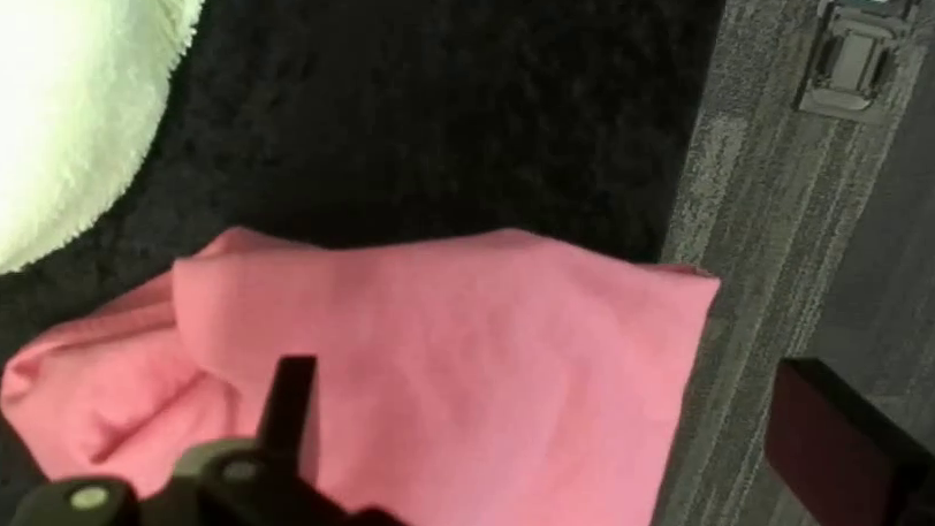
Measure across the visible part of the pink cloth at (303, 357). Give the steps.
Actual span: about 17.3 cm
Opposite edges: (98, 310), (670, 442)
Span in pixels = sqrt((670 - 98)^2 + (442 - 310)^2) = 587 px
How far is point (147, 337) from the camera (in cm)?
21.4
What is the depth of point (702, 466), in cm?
154.0
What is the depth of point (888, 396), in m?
1.554
